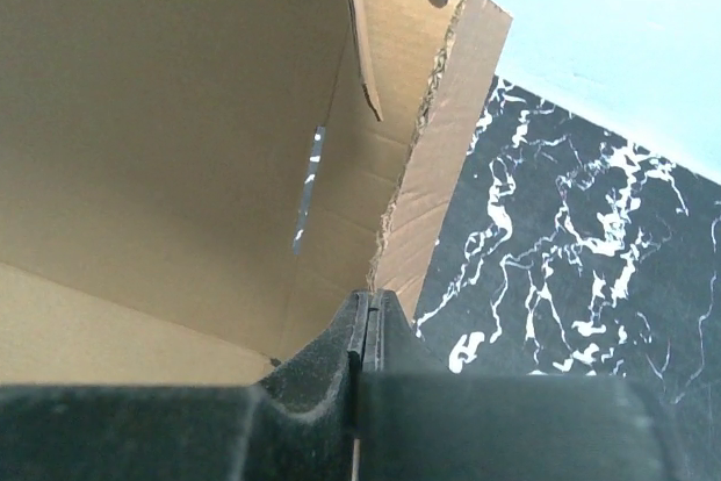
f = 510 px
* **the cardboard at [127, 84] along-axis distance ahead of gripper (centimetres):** 10.1
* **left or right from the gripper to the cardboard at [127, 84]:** left
